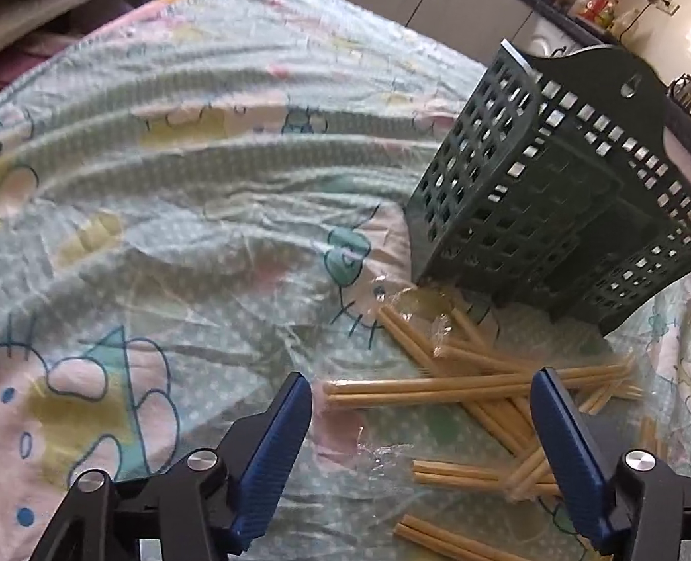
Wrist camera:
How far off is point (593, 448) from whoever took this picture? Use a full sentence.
Point (593, 448) lies at roughly 7.2cm from the camera.
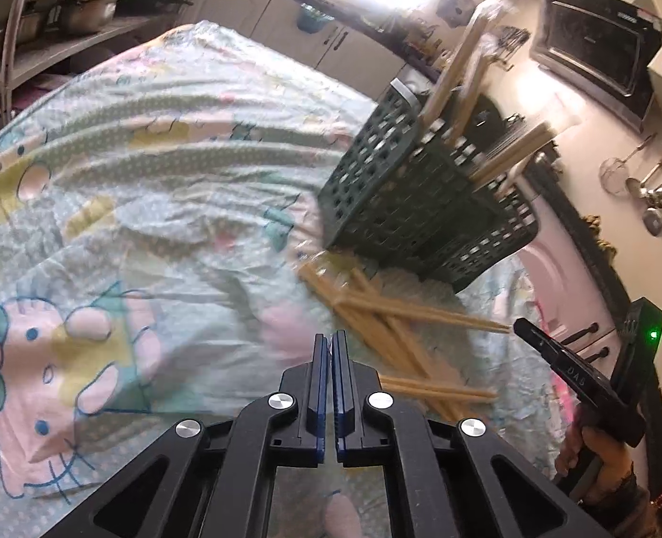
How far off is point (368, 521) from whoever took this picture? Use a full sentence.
Point (368, 521) lies at roughly 11.5cm from the camera.
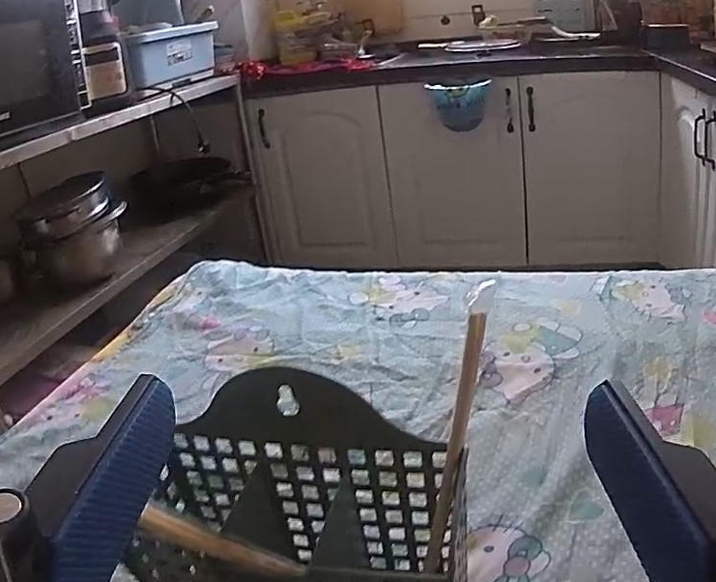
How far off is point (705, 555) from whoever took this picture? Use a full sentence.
Point (705, 555) lies at roughly 6.8cm from the camera.
